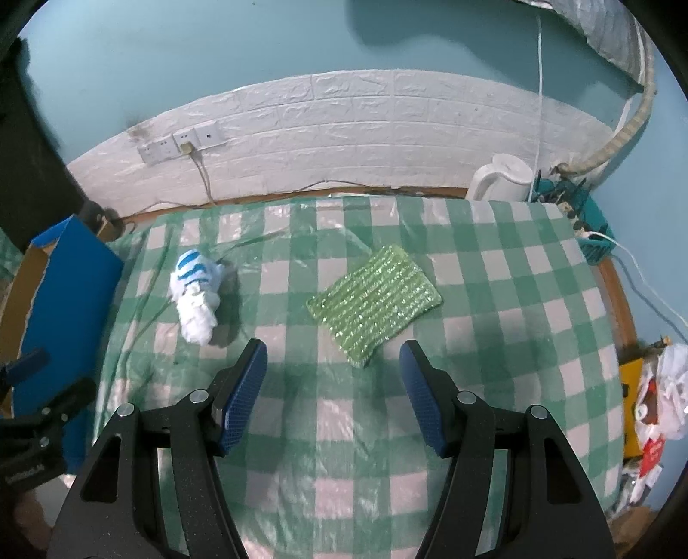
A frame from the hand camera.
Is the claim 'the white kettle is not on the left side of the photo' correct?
yes

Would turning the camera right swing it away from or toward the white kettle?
toward

